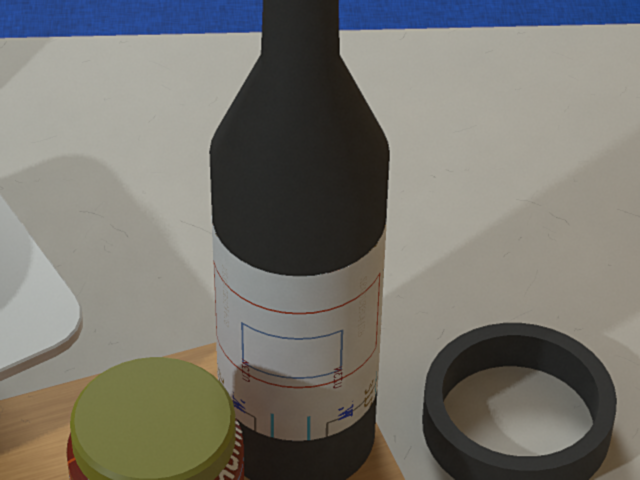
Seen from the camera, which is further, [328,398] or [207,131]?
[207,131]

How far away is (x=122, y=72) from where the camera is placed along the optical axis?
112.3 centimetres

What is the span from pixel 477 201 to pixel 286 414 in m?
0.232

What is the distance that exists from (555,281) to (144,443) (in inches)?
12.26

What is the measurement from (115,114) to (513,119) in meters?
0.228

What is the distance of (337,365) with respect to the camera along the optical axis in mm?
850

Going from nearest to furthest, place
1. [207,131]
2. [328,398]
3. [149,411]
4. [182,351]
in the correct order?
[149,411]
[328,398]
[182,351]
[207,131]

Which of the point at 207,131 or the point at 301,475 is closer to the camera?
the point at 301,475

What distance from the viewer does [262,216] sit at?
30.76 inches

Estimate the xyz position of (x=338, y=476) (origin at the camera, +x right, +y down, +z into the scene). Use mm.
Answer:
(9, 112, 909)

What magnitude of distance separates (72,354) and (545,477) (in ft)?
0.814

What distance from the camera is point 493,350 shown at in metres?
0.957

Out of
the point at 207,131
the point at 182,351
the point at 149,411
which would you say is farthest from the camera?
the point at 207,131

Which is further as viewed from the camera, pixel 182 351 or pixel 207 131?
pixel 207 131

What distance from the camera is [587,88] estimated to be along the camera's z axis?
1.118m

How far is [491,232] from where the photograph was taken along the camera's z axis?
40.73 inches

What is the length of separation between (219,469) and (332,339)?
0.291 ft

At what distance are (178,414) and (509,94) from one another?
15.77 inches

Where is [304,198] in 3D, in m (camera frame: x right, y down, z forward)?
(-0.006, -0.017, 0.774)

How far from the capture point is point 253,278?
810mm

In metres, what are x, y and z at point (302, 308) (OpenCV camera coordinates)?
(-0.007, 0.029, 0.817)

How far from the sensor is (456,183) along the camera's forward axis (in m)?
1.061

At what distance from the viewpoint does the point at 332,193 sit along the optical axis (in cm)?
77.6
